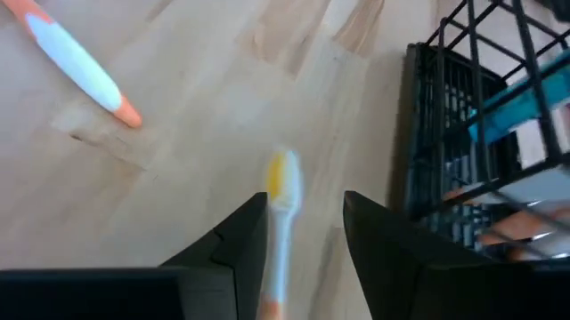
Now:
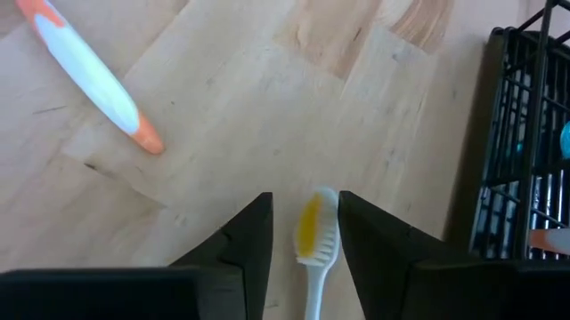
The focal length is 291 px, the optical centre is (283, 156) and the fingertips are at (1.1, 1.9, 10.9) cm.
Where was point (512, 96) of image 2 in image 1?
[425, 91]
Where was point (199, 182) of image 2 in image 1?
[174, 150]
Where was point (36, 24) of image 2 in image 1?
[26, 21]
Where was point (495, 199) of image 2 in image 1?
[421, 170]
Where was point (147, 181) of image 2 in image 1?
[127, 149]
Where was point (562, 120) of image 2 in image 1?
[460, 106]
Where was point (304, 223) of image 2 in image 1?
[269, 180]
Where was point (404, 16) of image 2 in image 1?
[342, 29]
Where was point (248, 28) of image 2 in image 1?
[213, 34]
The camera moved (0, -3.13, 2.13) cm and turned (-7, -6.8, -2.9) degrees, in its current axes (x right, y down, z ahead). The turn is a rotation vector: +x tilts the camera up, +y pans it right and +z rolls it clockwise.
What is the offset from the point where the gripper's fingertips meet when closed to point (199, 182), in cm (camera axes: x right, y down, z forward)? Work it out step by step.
Match in image 1: (174, 150)
Lens distortion: small
Corrected for the turn = (174, 150) rotated by (7, 6.8, 2.9) degrees = (212, 110)
Shift in y = 110 - 182 = -72 px
Pixels from centre = 110 - 156 = -46 px
Depth = (focal length * move down - pixels from centre * move ahead) / shift = (291 * (-3.13) - (-46) * 2.13) / (-72) = (-910.83 - (-97.98)) / (-72) = -812.85 / (-72) = 11.3 cm
Right of the camera = (x - centre x) * depth / focal length = (199 - 283) * 11.3 / 291 = -3.3 cm
Down from the camera = (y - centre y) * depth / focal length = (182 - 156) * 11.3 / 291 = 1.0 cm
Offset = (right, down, depth) - fingertips = (-3.3, 1.0, 11.3) - (1.1, 1.9, 10.9) = (-4.4, -0.9, 0.4) cm
Between the fingers? maybe
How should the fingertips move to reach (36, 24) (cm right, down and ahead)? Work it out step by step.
Match in image 1: (26, 21)
Lens distortion: small
Corrected for the turn = (26, 21) rotated by (7, 6.8, 2.9) degrees = (75, -22)
Shift in y = -22 - 24 = -46 px
Pixels from centre = -22 - 156 = -178 px
Depth = (focal length * move down - pixels from centre * move ahead) / shift = (291 * (-3.13) - (-178) * 2.13) / (-46) = (-910.83 - (-379.14)) / (-46) = -531.69 / (-46) = 11.6 cm
Right of the camera ≈ -10.0 cm
Down from the camera ≈ -5.4 cm
Offset = (right, down, depth) - fingertips = (-10.0, -5.4, 11.6) - (1.1, 1.9, 10.9) = (-11.1, -7.3, 0.7) cm
Between the fingers? no
